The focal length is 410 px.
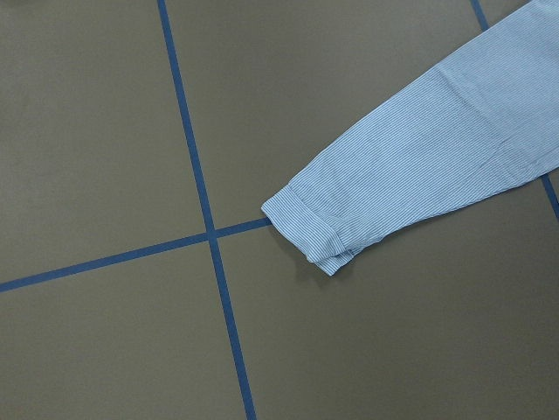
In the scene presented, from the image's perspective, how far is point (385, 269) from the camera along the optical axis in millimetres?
463

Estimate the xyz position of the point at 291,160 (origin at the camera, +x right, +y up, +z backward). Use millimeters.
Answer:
(14, 63, -491)

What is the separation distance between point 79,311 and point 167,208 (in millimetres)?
150

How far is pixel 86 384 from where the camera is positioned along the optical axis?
0.442m

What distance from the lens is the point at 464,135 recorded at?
495mm

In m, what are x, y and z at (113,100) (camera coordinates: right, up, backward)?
(-0.208, 0.141, -0.510)

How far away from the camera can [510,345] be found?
0.445 metres

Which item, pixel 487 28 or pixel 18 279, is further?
pixel 487 28

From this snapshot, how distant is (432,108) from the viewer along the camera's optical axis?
501 millimetres

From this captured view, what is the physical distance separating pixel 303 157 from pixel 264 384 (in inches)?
10.34

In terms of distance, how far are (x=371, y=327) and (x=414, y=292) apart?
0.206ft

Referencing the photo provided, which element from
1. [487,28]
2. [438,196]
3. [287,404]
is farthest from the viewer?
[487,28]

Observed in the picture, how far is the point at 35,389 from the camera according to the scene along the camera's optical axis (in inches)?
17.38

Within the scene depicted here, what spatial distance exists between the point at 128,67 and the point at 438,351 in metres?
0.504

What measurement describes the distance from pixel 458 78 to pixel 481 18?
0.310 ft

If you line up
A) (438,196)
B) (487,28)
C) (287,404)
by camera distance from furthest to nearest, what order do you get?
(487,28) > (438,196) > (287,404)

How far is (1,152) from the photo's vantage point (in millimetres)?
498

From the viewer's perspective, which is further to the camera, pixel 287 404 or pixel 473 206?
pixel 473 206

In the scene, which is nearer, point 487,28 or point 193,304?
point 193,304

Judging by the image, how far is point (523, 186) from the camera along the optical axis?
1.580 ft

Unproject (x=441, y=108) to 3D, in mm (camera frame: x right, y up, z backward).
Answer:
(199, 129, -501)

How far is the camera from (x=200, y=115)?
0.504 meters

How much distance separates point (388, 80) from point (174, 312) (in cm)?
38.1
